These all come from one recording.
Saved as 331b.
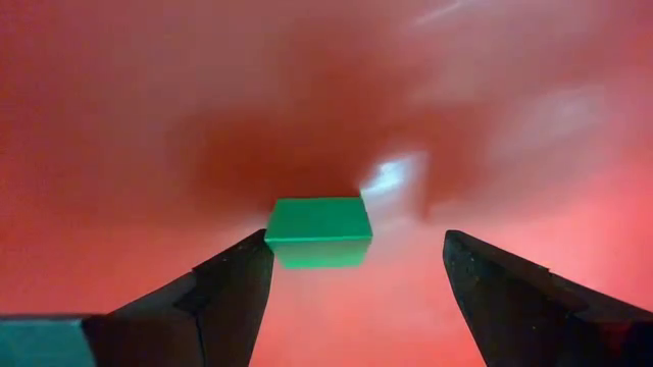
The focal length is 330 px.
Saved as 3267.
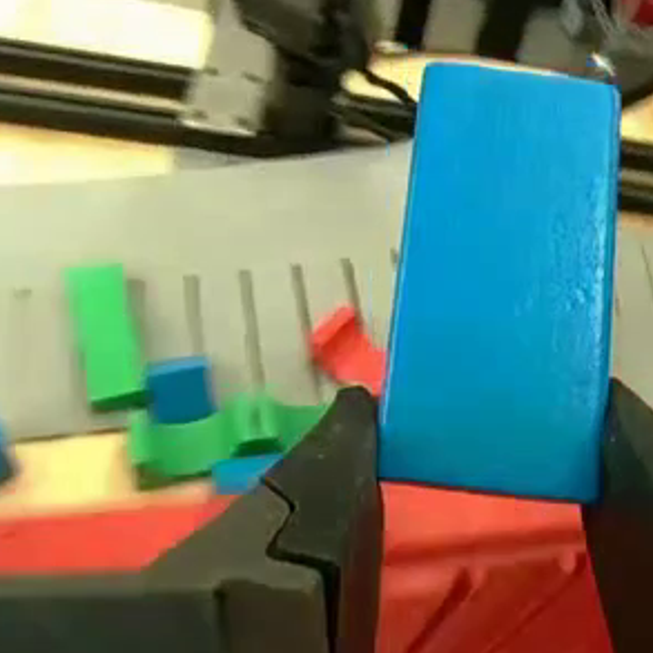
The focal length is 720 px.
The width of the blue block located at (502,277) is 3 cm.
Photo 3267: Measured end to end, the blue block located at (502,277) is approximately 6 cm.
